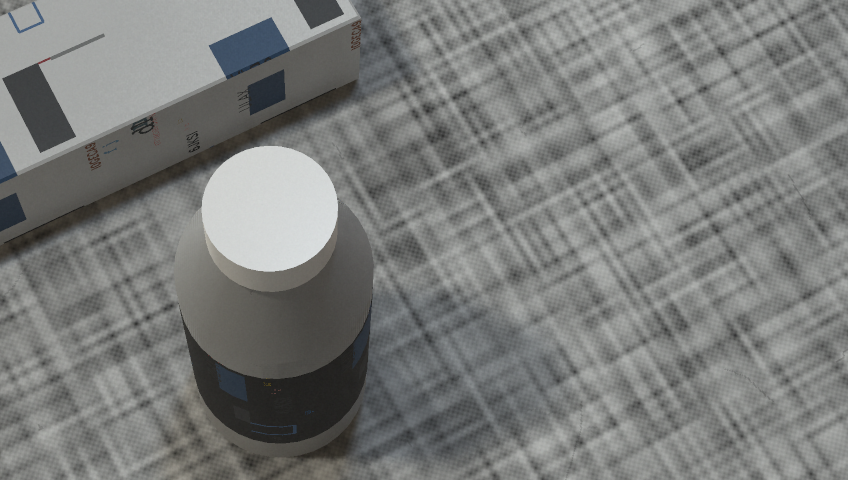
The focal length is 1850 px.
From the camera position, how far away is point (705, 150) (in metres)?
0.554

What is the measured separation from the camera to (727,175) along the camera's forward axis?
1.809 feet

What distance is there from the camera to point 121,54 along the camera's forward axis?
512mm

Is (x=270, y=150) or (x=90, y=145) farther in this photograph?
(x=90, y=145)

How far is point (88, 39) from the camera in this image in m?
0.513

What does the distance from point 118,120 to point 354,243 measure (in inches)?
4.07

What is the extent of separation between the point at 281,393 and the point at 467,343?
8.7cm

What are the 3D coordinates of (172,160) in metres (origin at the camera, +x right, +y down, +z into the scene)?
(-0.074, -0.023, 0.540)

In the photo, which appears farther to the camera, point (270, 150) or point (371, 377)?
point (371, 377)

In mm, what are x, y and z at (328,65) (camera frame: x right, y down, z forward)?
(-28, -51, 537)

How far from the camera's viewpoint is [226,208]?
40.6 cm

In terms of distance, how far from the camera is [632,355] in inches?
20.84

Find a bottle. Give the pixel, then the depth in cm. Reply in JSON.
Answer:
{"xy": [276, 303], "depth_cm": 41.9}

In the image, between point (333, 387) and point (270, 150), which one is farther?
point (333, 387)

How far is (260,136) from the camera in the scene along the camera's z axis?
54.9 centimetres

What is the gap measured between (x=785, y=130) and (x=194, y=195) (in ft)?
0.585

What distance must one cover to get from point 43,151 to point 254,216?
0.384ft

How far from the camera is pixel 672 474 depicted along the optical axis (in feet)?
1.696
